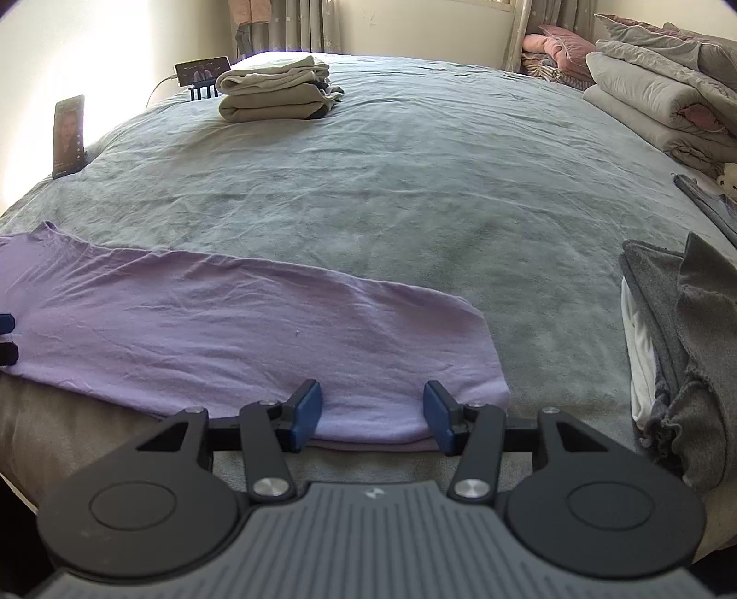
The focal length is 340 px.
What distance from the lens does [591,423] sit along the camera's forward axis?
154mm

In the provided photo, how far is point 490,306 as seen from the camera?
21.3cm

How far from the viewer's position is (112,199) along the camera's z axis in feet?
1.089

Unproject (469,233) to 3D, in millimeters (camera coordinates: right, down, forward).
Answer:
(80, -59, 267)

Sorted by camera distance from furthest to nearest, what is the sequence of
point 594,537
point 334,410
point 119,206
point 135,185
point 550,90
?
point 550,90 → point 135,185 → point 119,206 → point 334,410 → point 594,537

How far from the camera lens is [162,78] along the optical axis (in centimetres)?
137.4

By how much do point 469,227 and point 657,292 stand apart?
0.161m

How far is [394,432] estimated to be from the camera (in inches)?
5.86

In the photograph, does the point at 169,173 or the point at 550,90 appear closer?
the point at 169,173

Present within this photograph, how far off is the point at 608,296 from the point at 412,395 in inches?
7.41

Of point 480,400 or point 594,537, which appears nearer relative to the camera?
point 594,537

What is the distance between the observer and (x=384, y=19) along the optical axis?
1840mm

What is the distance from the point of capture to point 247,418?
84mm

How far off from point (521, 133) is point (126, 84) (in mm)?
1800

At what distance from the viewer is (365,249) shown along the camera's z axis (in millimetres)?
248

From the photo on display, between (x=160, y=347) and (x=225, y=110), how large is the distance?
51.1 cm

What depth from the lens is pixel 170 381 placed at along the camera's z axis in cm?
15.7

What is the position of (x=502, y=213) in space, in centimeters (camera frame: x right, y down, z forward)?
(12.2, -8.5, 29.4)

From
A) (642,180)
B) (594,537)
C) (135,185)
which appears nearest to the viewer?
(594,537)

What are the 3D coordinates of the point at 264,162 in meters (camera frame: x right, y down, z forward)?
(-0.126, -0.169, 0.368)

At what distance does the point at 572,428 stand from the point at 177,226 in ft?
1.067

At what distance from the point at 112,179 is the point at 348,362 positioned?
18.98 inches

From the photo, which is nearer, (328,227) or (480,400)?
(480,400)
